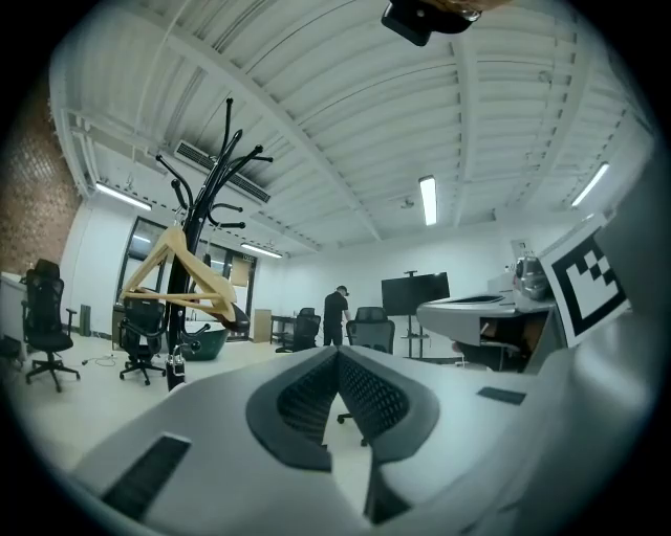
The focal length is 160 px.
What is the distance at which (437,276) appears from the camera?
345.4 cm

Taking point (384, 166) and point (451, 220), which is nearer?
point (384, 166)

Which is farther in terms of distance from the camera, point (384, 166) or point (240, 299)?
point (240, 299)

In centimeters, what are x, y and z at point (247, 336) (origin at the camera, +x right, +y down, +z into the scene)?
(-376.2, 302.3, 580.3)

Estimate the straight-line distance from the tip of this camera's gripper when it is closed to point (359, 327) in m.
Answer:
2.17

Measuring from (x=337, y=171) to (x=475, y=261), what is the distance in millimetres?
4145

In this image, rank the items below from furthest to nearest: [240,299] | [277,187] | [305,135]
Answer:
[240,299]
[277,187]
[305,135]

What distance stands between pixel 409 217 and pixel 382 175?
5.810ft

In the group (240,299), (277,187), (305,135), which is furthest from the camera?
(240,299)

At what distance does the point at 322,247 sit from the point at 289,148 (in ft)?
13.72

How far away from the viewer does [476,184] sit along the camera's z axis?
241.9 centimetres

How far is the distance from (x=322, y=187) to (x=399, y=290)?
3.05 meters

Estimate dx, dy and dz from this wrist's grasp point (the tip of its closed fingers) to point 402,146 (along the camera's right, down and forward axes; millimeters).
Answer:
(1026, -1971, 1989)

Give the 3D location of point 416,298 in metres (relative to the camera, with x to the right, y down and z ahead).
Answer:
(1.920, 0.834, 3.584)

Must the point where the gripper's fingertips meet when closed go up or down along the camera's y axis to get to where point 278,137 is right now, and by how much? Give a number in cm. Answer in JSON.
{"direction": "up", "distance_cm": 201.5}

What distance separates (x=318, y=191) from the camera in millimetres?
3236

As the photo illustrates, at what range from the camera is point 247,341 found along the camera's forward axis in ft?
18.29

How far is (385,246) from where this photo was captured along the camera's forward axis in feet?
16.15

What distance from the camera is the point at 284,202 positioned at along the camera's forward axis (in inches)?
142.02

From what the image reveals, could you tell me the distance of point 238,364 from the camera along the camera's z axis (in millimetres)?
3168

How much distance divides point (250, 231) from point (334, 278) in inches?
133.09

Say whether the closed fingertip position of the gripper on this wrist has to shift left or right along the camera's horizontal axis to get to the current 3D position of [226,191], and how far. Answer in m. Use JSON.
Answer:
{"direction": "left", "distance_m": 2.084}

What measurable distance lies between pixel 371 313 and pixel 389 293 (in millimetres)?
1974

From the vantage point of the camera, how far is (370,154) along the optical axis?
2.31 metres

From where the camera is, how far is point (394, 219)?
4213mm

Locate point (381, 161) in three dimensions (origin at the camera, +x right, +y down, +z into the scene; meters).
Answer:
(0.758, -1.811, 2.444)

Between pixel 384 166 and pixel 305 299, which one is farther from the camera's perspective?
pixel 305 299
